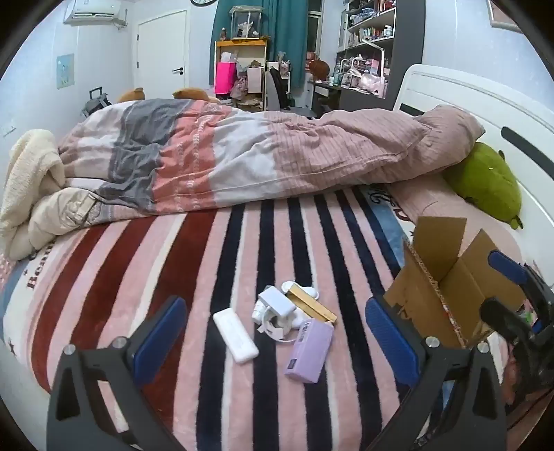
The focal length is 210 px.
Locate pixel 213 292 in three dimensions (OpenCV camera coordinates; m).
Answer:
(-0.103, 0.094, 0.327)

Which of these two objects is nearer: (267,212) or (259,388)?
(259,388)

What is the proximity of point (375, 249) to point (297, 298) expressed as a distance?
229 mm

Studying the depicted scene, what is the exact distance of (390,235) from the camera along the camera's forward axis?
465 mm

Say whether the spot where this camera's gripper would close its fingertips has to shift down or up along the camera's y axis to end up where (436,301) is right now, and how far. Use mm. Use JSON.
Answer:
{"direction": "down", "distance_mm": 37}

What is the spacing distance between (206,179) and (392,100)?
1.403 metres

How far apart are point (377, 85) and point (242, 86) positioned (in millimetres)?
1550

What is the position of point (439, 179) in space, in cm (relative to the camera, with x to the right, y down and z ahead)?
(56.3, -18.9, 55.7)

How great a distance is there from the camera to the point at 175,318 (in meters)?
0.090

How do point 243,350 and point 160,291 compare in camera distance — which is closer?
point 243,350

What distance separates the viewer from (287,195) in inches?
19.95

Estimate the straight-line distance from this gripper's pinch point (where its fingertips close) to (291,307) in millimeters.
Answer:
168

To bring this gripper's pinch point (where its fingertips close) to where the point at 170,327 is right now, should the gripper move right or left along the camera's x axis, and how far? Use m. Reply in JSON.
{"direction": "left", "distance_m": 0.049}

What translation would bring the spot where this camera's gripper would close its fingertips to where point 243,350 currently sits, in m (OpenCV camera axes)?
(-0.043, 0.118, 0.119)

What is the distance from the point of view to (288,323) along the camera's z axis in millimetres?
283

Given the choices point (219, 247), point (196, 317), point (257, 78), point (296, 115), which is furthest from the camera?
point (257, 78)

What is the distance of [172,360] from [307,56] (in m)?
3.057

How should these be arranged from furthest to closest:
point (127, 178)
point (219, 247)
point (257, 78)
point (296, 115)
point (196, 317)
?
point (257, 78), point (296, 115), point (127, 178), point (219, 247), point (196, 317)

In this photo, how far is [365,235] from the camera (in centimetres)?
46.2

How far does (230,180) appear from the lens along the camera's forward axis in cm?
47.2

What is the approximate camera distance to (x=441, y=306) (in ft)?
0.525

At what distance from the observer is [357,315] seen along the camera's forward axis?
12.25 inches

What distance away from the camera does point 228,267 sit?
0.368 metres

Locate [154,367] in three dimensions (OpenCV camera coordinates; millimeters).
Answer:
(-50, 55, 65)

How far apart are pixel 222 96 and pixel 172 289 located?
8.401 ft

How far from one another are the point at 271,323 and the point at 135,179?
0.464 metres

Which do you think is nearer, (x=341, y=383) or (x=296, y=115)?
(x=341, y=383)
